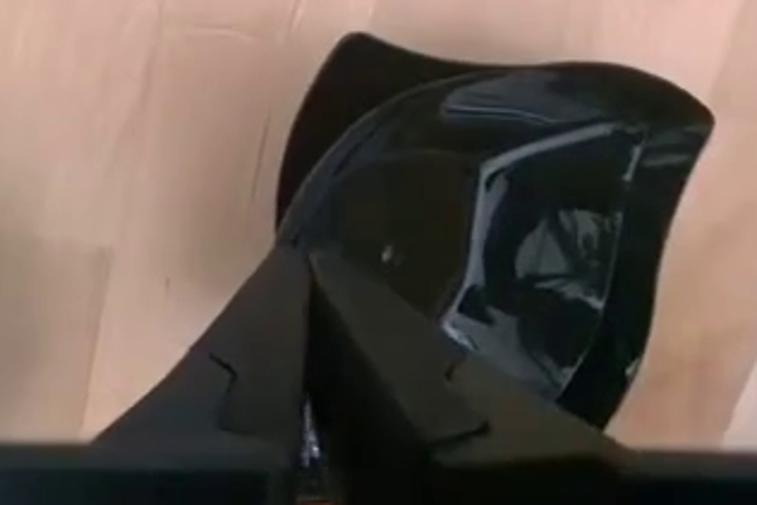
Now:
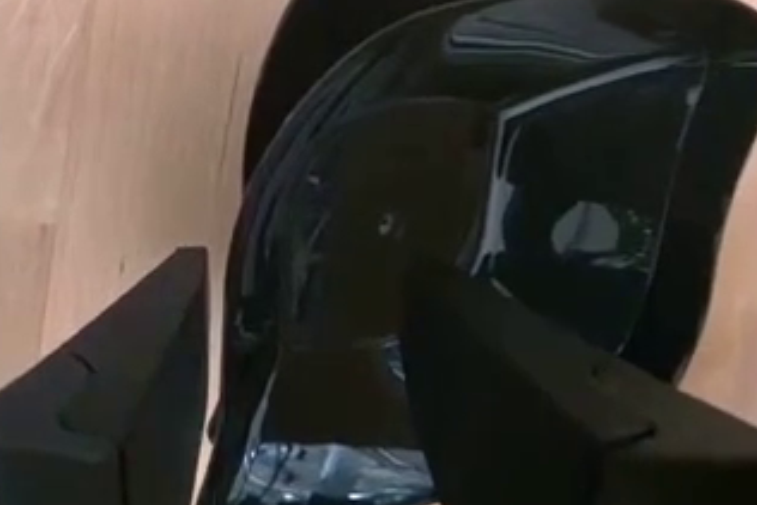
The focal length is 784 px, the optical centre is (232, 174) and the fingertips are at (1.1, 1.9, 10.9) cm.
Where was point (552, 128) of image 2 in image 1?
[522, 178]
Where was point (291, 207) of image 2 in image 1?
[309, 237]
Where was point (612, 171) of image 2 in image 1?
[569, 215]
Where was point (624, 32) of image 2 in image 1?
[578, 103]
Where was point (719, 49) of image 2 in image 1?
[653, 116]
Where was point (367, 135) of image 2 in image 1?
[374, 180]
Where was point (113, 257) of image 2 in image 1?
[160, 275]
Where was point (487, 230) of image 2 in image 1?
[470, 265]
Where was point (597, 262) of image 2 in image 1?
[556, 287]
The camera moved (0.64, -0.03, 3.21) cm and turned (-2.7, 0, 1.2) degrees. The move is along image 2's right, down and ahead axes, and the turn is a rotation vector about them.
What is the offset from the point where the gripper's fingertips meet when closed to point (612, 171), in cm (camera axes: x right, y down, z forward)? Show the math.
Match in image 1: (569, 215)
Lens distortion: small
Corrected for the turn = (569, 215) rotated by (2.7, 0, -1.2) degrees = (569, 171)
Parallax in x = 569 - 612 = -43 px
Pixels from centre = 569 - 232 = 337 px
Depth = (focal length * move right - pixels from centre * move ahead) / parallax = (784 * 0.64 - 337 * 3.21) / (-43) = (501.76 - 1081.77) / (-43) = -580.01 / (-43) = 13.5 cm
Right of the camera = (x - centre x) * depth / focal length = (612 - 232) * 13.5 / 784 = 6.5 cm
Down from the camera = (y - centre y) * depth / focal length = (171 - 174) * 13.5 / 784 = -0.1 cm
Offset = (right, down, depth) - fingertips = (6.5, -0.1, 13.5) - (1.1, 1.9, 10.9) = (5.4, -2.0, 2.6) cm
If I closed now, would that point be between the fingertips? no
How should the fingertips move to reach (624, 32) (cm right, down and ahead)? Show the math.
Match in image 1: (578, 103)
Lens distortion: small
Corrected for the turn = (578, 103) rotated by (2.7, 0, -1.2) degrees = (578, 58)
Parallax in x = 578 - 624 = -46 px
Pixels from centre = 578 - 232 = 346 px
Depth = (focal length * move right - pixels from centre * move ahead) / parallax = (784 * 0.64 - 346 * 3.21) / (-46) = (501.76 - 1110.66) / (-46) = -608.9 / (-46) = 13.2 cm
Right of the camera = (x - centre x) * depth / focal length = (624 - 232) * 13.2 / 784 = 6.6 cm
Down from the camera = (y - centre y) * depth / focal length = (32 - 174) * 13.2 / 784 = -2.4 cm
Offset = (right, down, depth) - fingertips = (6.6, -2.4, 13.2) - (1.1, 1.9, 10.9) = (5.5, -4.3, 2.3) cm
If I closed now, would that point be between the fingertips? no
